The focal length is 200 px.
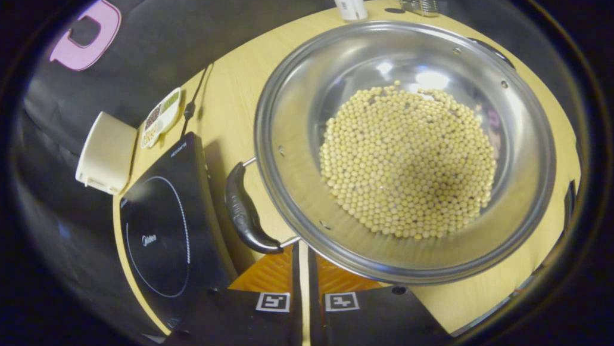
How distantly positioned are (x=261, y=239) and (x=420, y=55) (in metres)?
0.276

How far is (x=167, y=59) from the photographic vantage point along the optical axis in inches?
12.29

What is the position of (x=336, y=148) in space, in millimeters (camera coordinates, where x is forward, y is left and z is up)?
(195, -31, 28)

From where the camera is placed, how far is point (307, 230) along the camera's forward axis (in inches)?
4.47

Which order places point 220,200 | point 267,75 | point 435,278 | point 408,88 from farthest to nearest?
point 267,75 > point 220,200 > point 408,88 > point 435,278

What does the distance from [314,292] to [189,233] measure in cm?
15.8

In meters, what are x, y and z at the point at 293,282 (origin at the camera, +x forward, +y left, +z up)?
(0.082, 0.006, -0.063)

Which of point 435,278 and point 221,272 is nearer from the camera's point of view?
point 435,278

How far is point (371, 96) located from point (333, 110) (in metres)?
0.051

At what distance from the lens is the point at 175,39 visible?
0.271 meters

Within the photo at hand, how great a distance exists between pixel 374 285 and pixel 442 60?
0.265 meters

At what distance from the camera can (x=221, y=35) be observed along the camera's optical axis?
1.089 ft

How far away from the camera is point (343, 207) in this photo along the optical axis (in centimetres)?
17.2

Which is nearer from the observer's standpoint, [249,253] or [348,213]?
[348,213]

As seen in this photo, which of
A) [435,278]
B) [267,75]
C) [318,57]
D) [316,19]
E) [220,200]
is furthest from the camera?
[316,19]

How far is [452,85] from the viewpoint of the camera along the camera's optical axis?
0.525 ft

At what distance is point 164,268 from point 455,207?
13.11 inches

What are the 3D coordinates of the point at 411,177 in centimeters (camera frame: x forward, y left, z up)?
(16.3, -10.0, -0.6)

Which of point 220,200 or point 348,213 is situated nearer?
point 348,213

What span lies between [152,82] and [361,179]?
1.953ft

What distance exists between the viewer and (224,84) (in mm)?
330

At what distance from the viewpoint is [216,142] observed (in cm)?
27.0

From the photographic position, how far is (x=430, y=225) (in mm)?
141
